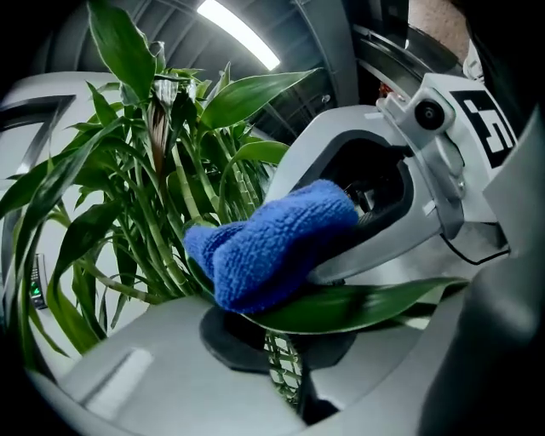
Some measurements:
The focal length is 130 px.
Camera-wise, the spot at x=217, y=100 or the spot at x=331, y=278, which is closer?

The spot at x=331, y=278.

Camera-wise, the spot at x=230, y=116 or the spot at x=297, y=187, which is closer?

The spot at x=297, y=187.

Camera-wise, the spot at x=302, y=180 or the spot at x=194, y=170, which is closer?

The spot at x=302, y=180.

